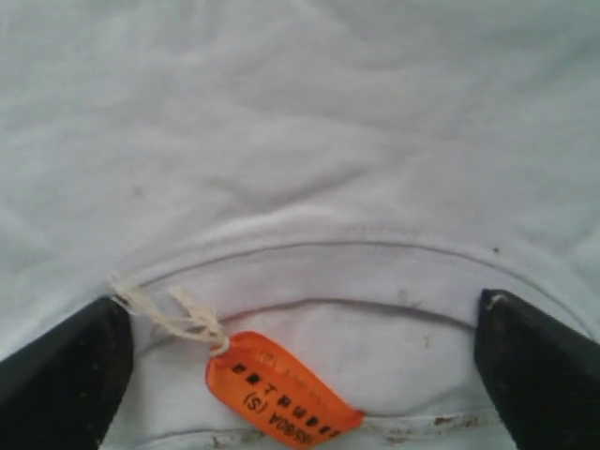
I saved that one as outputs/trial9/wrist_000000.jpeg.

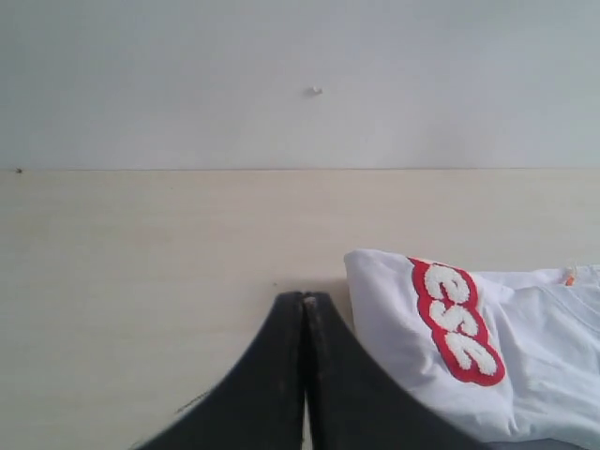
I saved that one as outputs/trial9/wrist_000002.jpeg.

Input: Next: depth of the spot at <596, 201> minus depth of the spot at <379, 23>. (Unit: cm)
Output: Approximately 14.2 cm.
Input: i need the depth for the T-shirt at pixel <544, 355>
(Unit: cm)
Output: Approximately 42.4 cm.
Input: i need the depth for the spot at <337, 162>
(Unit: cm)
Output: Approximately 69.4 cm.
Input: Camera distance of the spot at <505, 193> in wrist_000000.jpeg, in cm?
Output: Approximately 11.9 cm.
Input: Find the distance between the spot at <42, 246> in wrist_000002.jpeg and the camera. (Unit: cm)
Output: Approximately 51.3 cm.
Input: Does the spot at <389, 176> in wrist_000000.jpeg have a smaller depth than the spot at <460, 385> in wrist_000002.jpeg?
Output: Yes.
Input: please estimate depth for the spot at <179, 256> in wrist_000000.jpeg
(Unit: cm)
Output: Approximately 11.9 cm.
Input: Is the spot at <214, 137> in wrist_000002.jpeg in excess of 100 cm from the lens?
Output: No.
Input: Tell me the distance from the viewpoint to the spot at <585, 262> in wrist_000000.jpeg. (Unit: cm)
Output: Approximately 12.7 cm.
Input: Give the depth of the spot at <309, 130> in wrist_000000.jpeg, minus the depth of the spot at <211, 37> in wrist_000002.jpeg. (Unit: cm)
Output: -42.6 cm.
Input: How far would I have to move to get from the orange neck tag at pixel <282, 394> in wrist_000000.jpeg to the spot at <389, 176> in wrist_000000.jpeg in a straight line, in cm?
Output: Approximately 6.0 cm.
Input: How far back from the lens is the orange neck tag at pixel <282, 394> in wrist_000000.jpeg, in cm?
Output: Approximately 11.6 cm.
